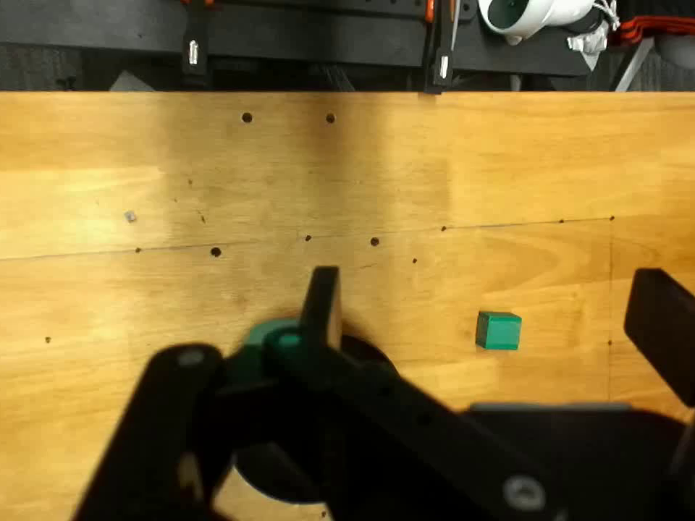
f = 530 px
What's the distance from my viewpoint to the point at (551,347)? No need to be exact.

Approximately 26in.

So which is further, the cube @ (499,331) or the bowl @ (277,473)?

The cube.

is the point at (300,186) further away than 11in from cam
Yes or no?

Yes.

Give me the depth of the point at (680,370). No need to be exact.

Approximately 5in.

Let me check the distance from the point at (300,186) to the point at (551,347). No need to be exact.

Approximately 15in.

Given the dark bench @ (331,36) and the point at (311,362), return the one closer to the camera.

The point at (311,362).

